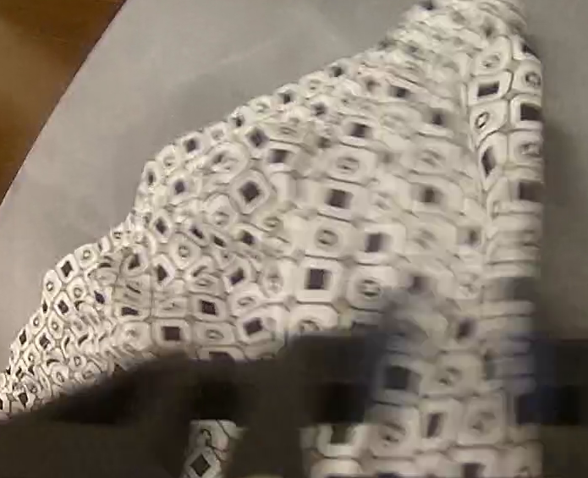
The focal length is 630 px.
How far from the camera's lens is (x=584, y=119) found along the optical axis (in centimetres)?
17.6

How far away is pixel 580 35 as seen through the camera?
18.7 cm

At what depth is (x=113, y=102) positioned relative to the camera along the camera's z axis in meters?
0.335

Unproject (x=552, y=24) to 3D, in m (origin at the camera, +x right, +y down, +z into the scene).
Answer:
(0.087, -0.074, 0.196)

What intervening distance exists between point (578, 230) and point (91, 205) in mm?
230

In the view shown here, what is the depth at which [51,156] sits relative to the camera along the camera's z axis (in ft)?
1.143

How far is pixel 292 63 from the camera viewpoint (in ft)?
0.860

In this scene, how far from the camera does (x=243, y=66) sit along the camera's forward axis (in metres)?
0.284

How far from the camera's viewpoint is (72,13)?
5.431 ft

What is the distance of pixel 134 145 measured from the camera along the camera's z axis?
308mm

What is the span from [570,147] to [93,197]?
0.227m

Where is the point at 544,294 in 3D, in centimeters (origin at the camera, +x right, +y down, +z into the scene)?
(6.7, 1.6, 16.2)

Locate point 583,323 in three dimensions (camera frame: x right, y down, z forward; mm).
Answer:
(74, 24, 153)

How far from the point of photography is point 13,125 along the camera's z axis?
156.8 cm
